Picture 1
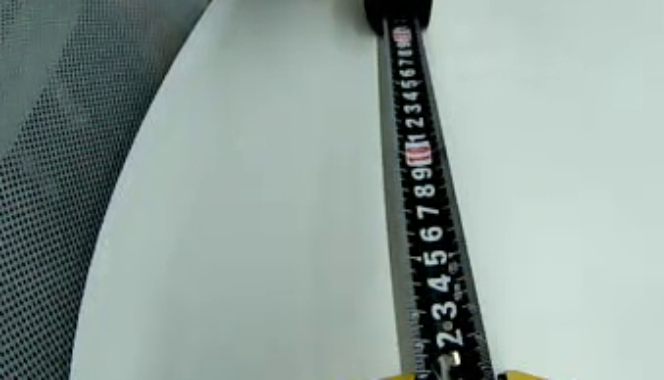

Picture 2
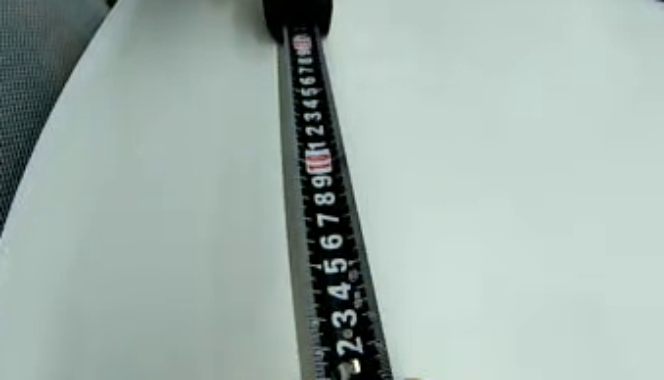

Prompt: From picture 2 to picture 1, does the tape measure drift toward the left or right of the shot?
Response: Right

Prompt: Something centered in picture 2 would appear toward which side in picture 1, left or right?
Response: Right

